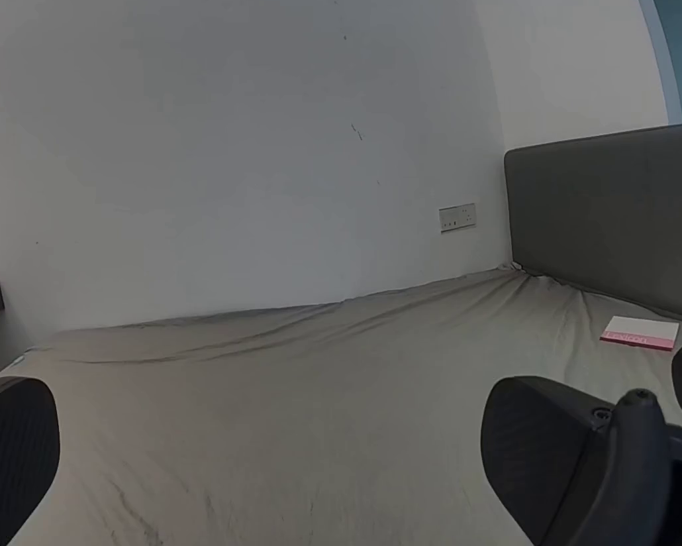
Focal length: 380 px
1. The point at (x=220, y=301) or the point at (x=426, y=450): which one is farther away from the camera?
The point at (x=220, y=301).
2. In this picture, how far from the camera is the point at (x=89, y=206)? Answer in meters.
1.21 m.
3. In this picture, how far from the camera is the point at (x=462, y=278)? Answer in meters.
1.55 m.
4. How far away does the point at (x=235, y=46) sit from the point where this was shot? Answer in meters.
1.20 m.
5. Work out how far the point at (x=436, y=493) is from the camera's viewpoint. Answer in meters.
0.53 m.
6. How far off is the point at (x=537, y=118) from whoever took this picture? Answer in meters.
1.28 m.
